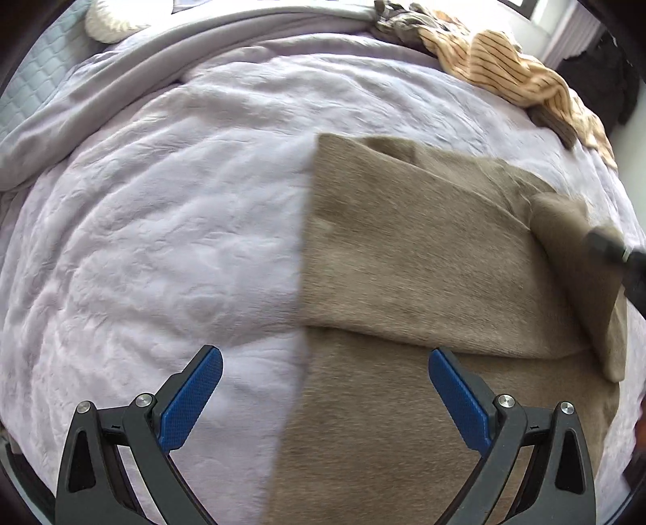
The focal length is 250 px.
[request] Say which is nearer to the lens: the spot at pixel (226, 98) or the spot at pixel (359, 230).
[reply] the spot at pixel (359, 230)
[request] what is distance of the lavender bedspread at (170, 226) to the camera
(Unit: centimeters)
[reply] 17.3 centimetres
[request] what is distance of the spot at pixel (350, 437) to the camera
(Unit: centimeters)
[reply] 12.6 centimetres
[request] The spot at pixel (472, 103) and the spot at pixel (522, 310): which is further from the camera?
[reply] the spot at pixel (472, 103)
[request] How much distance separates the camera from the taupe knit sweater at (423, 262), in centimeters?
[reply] 16.2 centimetres
